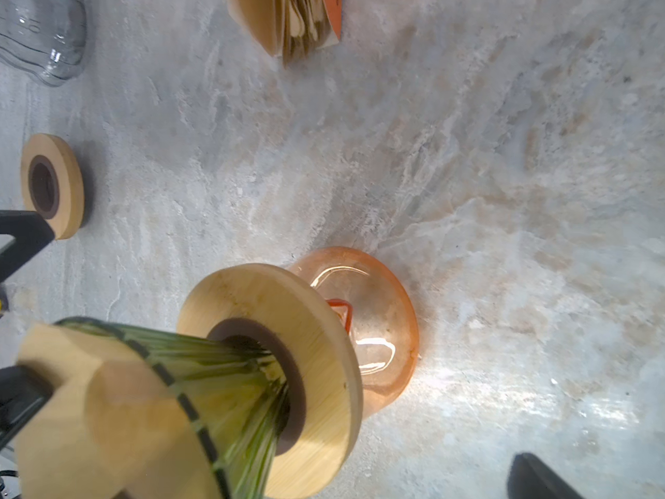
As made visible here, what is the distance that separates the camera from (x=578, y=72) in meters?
0.164

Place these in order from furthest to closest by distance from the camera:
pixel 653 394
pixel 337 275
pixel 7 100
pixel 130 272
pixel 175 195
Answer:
1. pixel 7 100
2. pixel 130 272
3. pixel 175 195
4. pixel 337 275
5. pixel 653 394

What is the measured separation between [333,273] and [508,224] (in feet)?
0.374

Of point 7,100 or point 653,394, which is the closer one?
point 653,394

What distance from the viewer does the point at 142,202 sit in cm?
34.1

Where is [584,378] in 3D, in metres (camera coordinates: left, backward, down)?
(-0.131, -0.171, 0.063)

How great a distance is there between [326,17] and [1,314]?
62.5cm

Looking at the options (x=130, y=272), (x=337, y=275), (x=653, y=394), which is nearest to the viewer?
(x=653, y=394)

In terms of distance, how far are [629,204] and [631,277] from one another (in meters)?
0.032

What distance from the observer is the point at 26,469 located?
116mm

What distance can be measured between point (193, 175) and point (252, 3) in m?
0.138

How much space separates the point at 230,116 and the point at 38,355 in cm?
20.8

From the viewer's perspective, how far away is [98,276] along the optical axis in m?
0.393

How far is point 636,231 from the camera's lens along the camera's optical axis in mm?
157

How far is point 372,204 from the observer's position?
223 millimetres

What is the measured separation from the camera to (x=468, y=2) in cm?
18.6

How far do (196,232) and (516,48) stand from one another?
0.853 ft

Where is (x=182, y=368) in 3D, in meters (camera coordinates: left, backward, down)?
(0.040, -0.094, 0.030)

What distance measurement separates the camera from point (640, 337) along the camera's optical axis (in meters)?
0.158

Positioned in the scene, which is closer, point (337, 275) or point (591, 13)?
point (591, 13)

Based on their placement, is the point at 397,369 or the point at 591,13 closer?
the point at 591,13

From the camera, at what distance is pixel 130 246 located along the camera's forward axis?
14.11 inches

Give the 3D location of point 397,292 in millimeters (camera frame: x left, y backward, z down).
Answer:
(-40, -213, 26)
